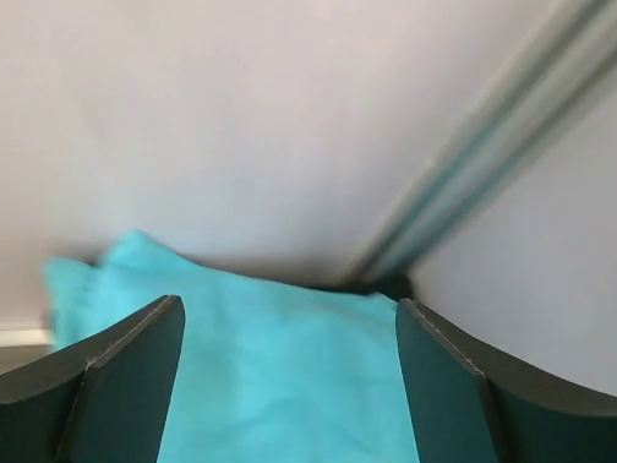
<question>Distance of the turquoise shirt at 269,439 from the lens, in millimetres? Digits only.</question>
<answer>293</answer>
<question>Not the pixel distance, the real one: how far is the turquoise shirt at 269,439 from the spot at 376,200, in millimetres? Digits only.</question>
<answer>171</answer>
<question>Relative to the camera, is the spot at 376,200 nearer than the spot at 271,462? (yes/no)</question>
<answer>No</answer>
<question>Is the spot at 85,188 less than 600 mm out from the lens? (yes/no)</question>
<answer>Yes</answer>
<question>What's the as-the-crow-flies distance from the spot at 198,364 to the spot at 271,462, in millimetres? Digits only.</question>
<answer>75</answer>
